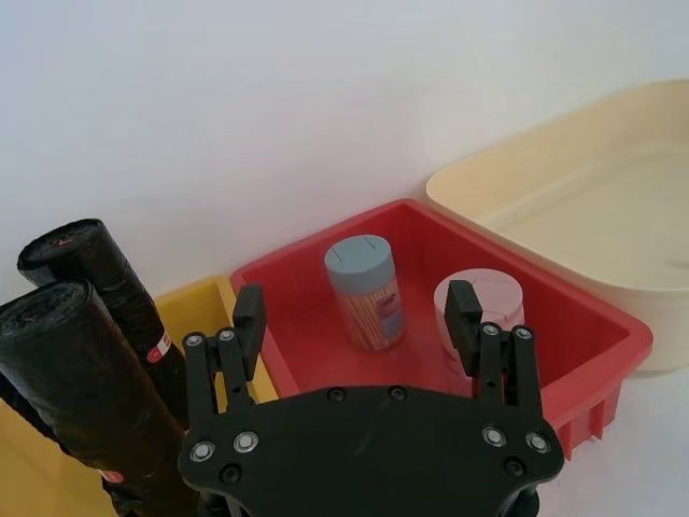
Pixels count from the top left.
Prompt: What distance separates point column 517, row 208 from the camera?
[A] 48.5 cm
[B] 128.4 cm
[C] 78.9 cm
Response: A

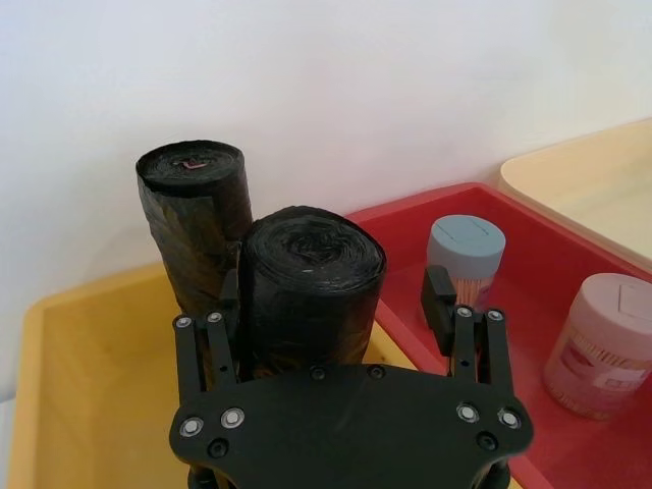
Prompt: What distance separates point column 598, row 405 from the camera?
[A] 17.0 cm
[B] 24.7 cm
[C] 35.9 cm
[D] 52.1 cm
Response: B

